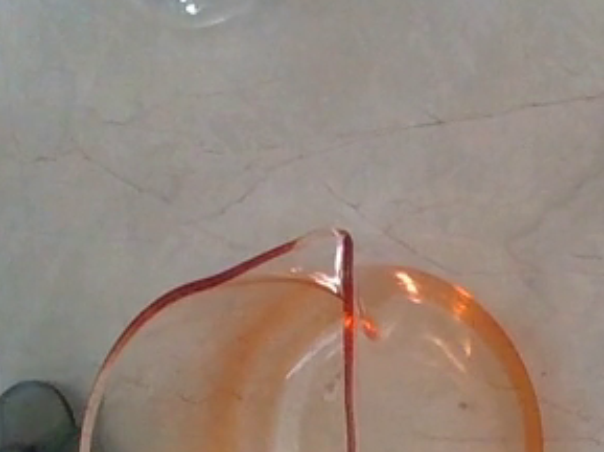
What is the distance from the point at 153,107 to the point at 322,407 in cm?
14.5

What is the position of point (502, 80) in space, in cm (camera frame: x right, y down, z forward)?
(6.3, -4.6, 25.4)

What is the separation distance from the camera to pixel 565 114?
0.240 meters

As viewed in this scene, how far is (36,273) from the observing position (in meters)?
0.354

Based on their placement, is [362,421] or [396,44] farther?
[396,44]

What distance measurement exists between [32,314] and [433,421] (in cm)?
18.5

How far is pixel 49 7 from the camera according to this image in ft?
1.281

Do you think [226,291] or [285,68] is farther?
[285,68]

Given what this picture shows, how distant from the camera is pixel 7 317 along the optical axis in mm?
358

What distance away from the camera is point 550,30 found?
24.8 cm

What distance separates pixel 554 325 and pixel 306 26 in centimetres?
14.5

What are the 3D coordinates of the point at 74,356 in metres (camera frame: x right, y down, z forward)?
(-0.088, 0.051, 0.331)

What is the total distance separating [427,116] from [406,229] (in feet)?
0.124

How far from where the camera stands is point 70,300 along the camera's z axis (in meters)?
0.340

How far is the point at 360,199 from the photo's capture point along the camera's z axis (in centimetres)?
27.4

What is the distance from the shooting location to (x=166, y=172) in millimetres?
326

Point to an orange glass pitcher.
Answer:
(347,440)

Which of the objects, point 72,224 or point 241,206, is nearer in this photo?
point 241,206
